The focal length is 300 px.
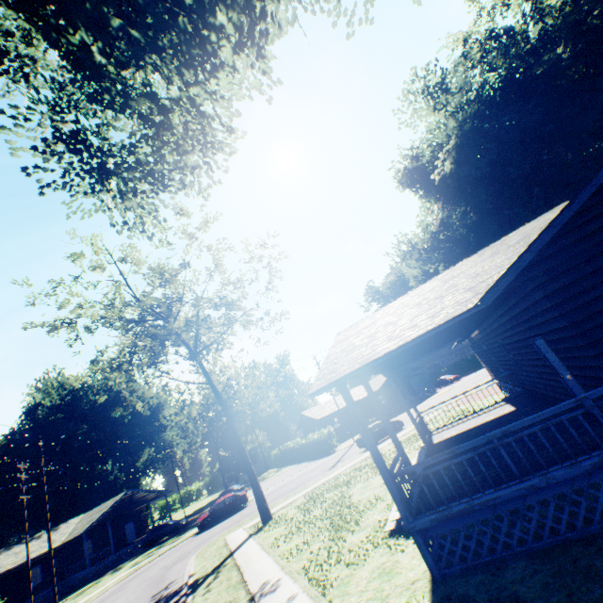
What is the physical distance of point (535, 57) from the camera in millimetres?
16469

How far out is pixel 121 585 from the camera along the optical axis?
2119 centimetres

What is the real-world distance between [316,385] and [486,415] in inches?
387

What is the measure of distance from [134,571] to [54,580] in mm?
5491

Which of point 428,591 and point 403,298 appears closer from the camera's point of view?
point 428,591

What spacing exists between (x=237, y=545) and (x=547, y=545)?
15758 mm

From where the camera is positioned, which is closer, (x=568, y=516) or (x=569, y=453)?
(x=569, y=453)

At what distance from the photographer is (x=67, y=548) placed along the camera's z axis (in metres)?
34.2

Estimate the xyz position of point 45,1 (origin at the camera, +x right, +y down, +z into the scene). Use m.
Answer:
(-9.72, -11.40, 11.45)

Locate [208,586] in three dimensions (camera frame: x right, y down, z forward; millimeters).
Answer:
(-3742, 11491, 12156)

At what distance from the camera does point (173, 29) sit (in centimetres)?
1387

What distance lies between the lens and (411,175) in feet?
87.6

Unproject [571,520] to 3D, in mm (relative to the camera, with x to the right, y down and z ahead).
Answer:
(5075, 4118, 5668)

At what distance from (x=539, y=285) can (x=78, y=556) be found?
5102cm

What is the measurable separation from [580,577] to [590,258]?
5.63 meters

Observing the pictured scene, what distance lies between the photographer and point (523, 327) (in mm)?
8812

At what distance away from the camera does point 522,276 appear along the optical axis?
6609 millimetres

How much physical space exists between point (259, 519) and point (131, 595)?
7.74m

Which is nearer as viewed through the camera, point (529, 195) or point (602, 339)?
point (602, 339)

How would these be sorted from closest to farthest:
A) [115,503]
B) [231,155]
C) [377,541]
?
[377,541], [231,155], [115,503]

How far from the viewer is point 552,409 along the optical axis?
19.8ft

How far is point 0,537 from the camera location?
42.5 metres

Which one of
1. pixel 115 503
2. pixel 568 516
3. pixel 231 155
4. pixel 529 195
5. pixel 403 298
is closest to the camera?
pixel 568 516
